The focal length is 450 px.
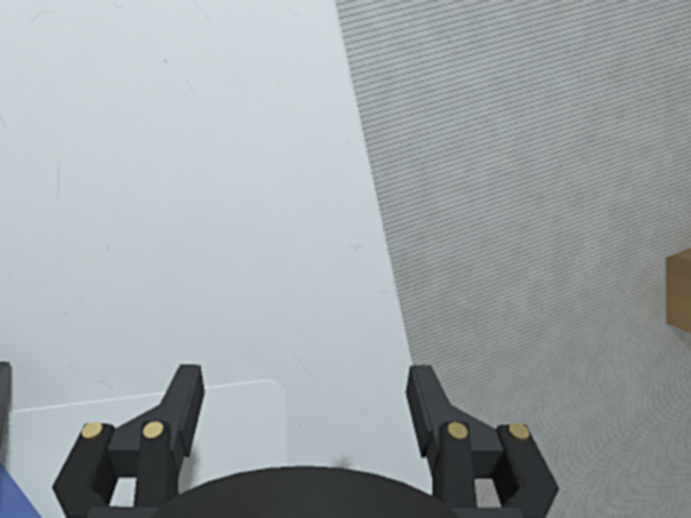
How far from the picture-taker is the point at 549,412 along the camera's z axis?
5.338 ft

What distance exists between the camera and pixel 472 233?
133.9 centimetres

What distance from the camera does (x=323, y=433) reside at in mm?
219

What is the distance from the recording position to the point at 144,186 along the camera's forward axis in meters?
0.165

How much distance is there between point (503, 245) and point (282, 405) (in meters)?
1.278

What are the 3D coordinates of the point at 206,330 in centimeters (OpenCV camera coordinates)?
(-5.9, 3.0, 18.7)

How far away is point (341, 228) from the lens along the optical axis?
0.195 meters

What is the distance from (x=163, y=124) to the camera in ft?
0.530

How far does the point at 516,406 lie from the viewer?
5.157ft

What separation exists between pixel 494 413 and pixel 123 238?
1.584 metres

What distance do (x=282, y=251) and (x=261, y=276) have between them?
0.014 meters

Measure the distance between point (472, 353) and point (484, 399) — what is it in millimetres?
182

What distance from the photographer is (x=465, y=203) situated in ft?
4.284

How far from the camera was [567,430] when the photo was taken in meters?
1.681

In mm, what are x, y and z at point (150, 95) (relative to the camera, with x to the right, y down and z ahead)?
(-70, -59, 158)

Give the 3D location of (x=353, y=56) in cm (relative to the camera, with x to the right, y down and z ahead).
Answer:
(1.7, -48.7, 109.9)

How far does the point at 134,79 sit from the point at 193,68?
21 millimetres
